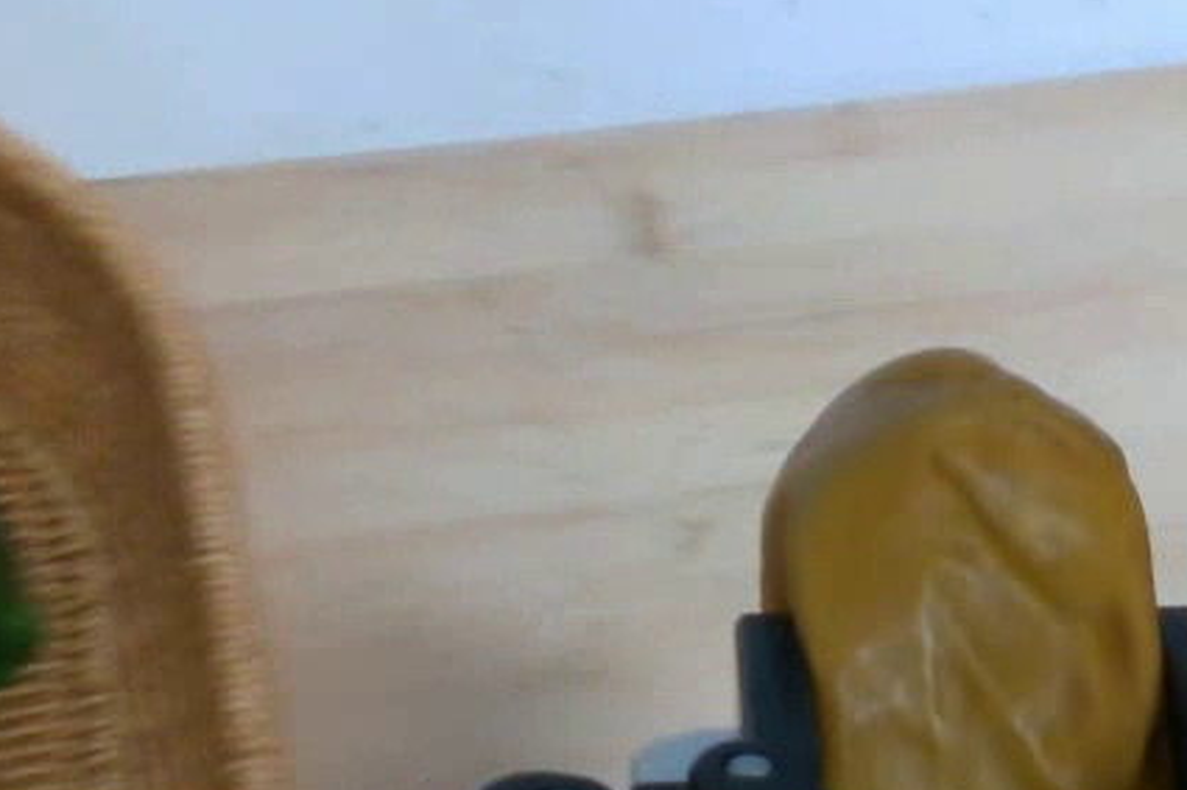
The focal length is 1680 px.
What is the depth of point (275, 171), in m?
0.478
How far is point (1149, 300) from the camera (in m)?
0.473
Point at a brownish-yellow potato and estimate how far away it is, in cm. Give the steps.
Position in the image: (981, 654)
Endpoints: (810, 672), (1161, 646)
Apparent size = √((1161 − 810)² + (672 − 646)²) = 352 px
Actual size ≈ 3.9 cm
Distance from the camera = focal length × actual size / apparent size = 1680 × 3.9 / 352 = 18.6 cm
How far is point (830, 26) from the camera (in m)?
0.521
